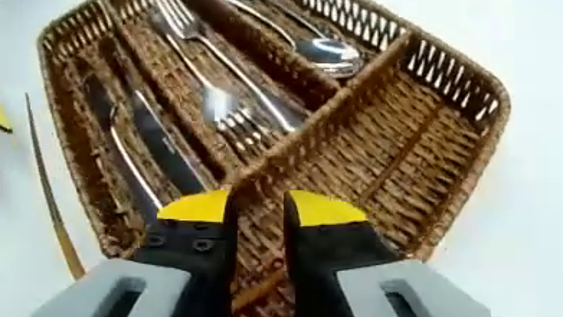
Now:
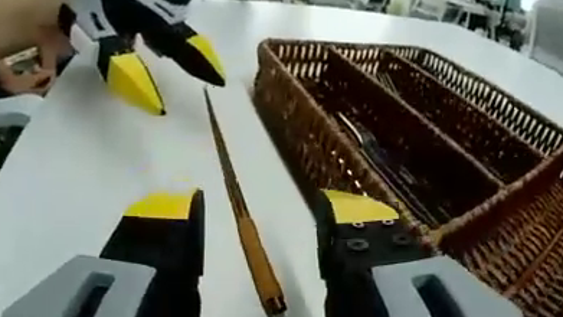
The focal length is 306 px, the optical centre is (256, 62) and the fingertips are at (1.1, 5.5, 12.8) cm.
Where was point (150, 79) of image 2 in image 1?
out of view
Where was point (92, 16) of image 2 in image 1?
out of view
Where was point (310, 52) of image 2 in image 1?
[86, 15]
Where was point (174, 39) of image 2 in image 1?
out of view
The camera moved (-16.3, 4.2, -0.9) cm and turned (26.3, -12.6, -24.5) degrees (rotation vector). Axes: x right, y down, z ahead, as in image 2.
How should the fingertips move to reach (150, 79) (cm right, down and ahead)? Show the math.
Match in image 1: out of view, so can't triangulate
Depth ≈ 18.5 cm
Right of the camera ≈ -6.7 cm
Down from the camera ≈ 1.1 cm
From the fingertips = (right, down, depth) − fingertips = (-6.7, 1.1, 18.5) − (1.1, 5.5, 12.8) = (-7.8, -4.4, 5.7) cm
Would the fingertips close on that exact spot? no
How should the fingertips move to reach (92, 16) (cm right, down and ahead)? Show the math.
Match in image 1: out of view, so can't triangulate
Depth ≈ 20.5 cm
Right of the camera ≈ -12.3 cm
Down from the camera ≈ -3.4 cm
From the fingertips = (right, down, depth) − fingertips = (-12.3, -3.4, 20.5) − (1.1, 5.5, 12.8) = (-13.4, -8.9, 7.7) cm
Would the fingertips close on that exact spot? no
